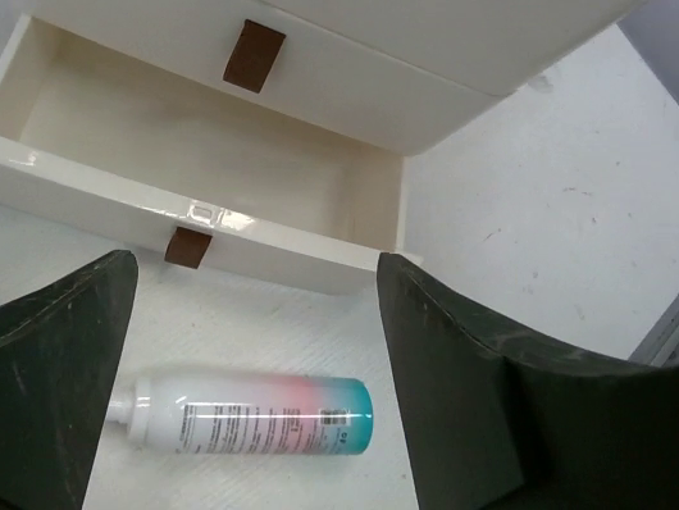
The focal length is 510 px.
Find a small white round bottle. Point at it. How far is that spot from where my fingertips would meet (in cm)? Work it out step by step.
Where the fingertips would meet: pixel (254, 264), depth ≈ 14.9 cm
Small white round bottle: pixel (200, 413), depth ≈ 26.4 cm
Ahead = object depth - fingertip depth = 26.4 - 14.9 = 11.5 cm
Right of the fingertips ≈ -3.2 cm
Down from the fingertips ≈ 9.2 cm
Straight-line distance = √(ahead² + right² + down²) = √(11.5² + (-3.2)² + 9.2²) = 15.1 cm
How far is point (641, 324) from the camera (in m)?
0.45
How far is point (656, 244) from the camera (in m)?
0.49
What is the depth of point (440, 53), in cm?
23.3
